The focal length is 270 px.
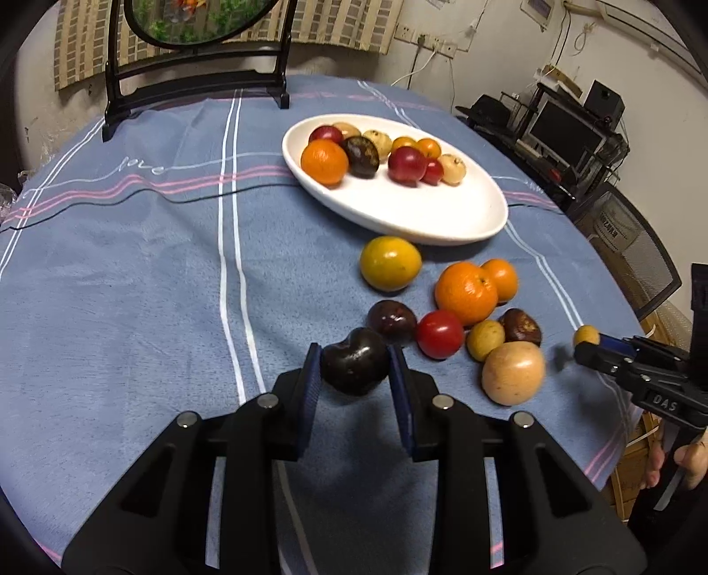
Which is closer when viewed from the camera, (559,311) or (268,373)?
(268,373)

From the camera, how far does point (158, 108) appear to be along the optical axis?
13.44 inches

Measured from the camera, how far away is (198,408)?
0.114 meters

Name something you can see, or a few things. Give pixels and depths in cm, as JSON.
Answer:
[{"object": "blue striped cloth", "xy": [133, 274], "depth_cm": 14.8}, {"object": "white oval plate", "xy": [442, 217], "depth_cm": 26.3}, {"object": "big tan fruit", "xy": [513, 373], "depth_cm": 13.1}, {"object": "red tomato", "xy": [440, 334], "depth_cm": 15.1}, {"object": "large orange", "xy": [464, 292], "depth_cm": 16.6}, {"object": "dark plum", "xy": [391, 321], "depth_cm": 15.2}]

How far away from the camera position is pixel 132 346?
121 mm

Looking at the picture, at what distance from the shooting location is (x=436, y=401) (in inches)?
2.94

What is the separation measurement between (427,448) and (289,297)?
132 mm

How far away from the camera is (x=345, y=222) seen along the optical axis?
226mm

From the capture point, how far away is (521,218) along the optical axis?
0.314 metres

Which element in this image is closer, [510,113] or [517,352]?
[517,352]

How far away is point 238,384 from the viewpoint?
0.424ft

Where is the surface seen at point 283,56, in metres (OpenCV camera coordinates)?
(-0.131, -0.421, 0.370)

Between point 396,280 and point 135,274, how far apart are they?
0.187m

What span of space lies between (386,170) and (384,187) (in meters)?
0.041

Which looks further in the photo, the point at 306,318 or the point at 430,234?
the point at 430,234

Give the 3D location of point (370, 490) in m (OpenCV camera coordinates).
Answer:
(0.009, 0.106, 0.107)

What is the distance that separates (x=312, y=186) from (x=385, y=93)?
1.665ft

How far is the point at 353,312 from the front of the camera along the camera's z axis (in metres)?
0.175
